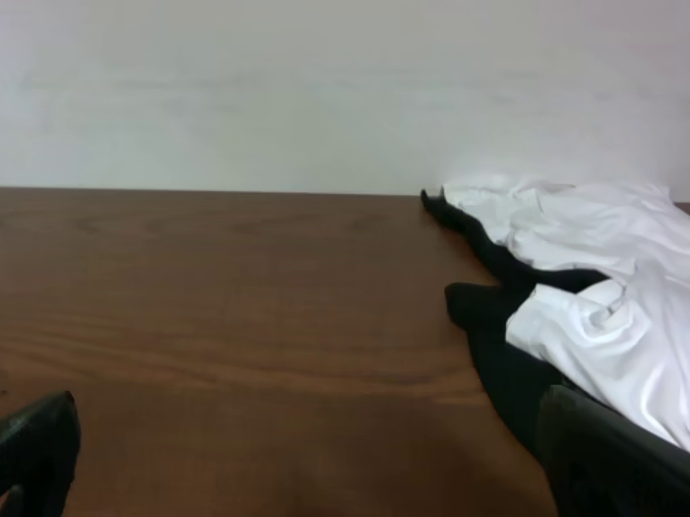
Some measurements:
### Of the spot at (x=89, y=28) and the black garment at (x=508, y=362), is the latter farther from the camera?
no

